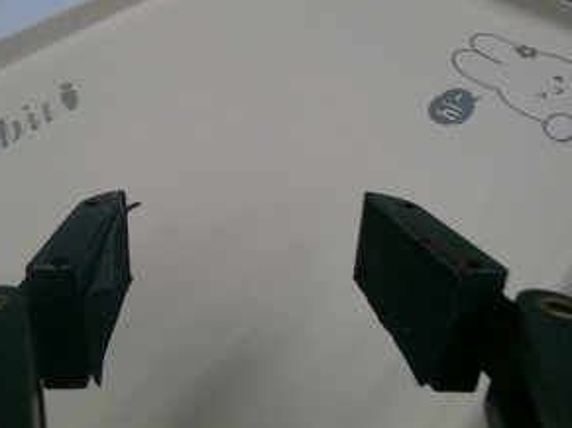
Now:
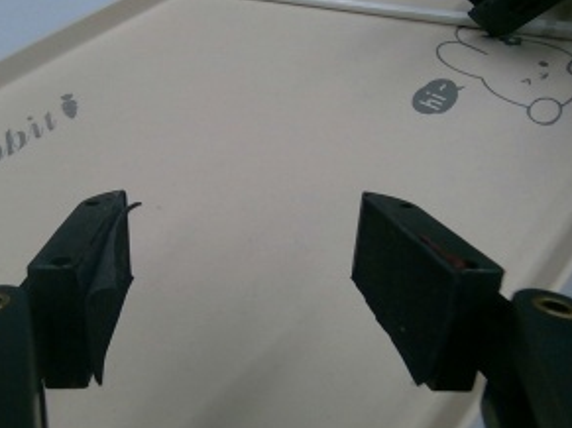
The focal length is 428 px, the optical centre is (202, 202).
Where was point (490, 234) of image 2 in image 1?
[508, 253]
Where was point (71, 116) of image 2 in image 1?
[71, 108]
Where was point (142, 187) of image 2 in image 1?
[143, 184]
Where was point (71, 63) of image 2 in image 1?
[71, 50]
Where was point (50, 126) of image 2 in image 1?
[47, 117]
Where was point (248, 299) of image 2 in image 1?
[261, 315]
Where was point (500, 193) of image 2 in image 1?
[517, 211]
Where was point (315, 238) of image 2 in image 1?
[331, 251]
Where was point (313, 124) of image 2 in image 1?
[327, 129]
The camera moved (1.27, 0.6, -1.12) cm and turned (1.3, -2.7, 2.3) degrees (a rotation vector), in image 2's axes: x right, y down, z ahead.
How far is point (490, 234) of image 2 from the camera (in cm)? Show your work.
Match in image 1: (508, 253)
Lens distortion: small
With the camera's turn undone = (508, 253) rotated by (-1.3, 2.7, -2.3) degrees = (543, 252)
Shift in x = 543 - 490 = 53 px
Pixels from centre = 543 - 202 = 341 px
Depth = (focal length * move right - pixels from centre * move ahead) / shift = (428 * 1.27 - 341 * (-1.12)) / 53 = (543.56 - (-381.92)) / 53 = 925.48 / 53 = 17.5 cm
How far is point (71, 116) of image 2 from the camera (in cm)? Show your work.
Match in image 1: (71, 108)
Lens distortion: small
With the camera's turn undone = (71, 108) rotated by (-1.3, 2.7, -2.3) degrees = (90, 124)
Shift in x = 90 - 71 = 19 px
Pixels from centre = 90 - 202 = -112 px
Depth = (focal length * move right - pixels from centre * move ahead) / shift = (428 * 1.27 - (-112) * (-1.12)) / 19 = (543.56 - 125.44) / 19 = 418.12 / 19 = 22.0 cm
